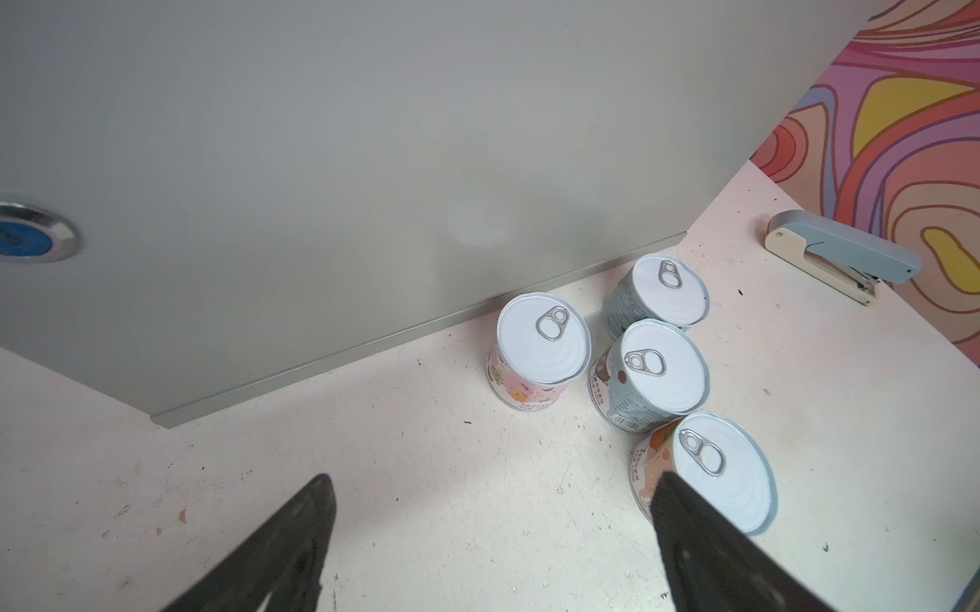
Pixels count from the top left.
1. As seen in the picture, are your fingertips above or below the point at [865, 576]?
above
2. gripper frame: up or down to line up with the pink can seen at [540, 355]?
down
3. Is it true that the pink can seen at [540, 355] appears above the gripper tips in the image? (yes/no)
yes
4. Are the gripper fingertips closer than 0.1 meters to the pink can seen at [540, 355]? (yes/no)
no
